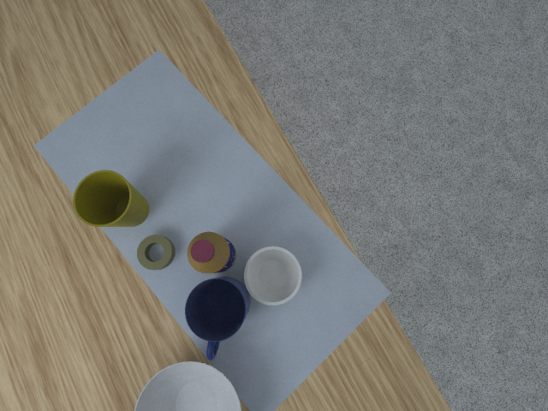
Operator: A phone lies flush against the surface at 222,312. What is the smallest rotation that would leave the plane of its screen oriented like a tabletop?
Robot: 0°
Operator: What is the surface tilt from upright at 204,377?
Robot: 49°
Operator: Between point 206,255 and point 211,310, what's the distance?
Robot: 15 centimeters
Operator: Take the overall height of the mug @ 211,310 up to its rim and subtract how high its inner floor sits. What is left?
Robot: 9 centimeters
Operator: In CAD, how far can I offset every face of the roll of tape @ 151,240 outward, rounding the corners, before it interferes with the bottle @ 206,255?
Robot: 5 centimeters
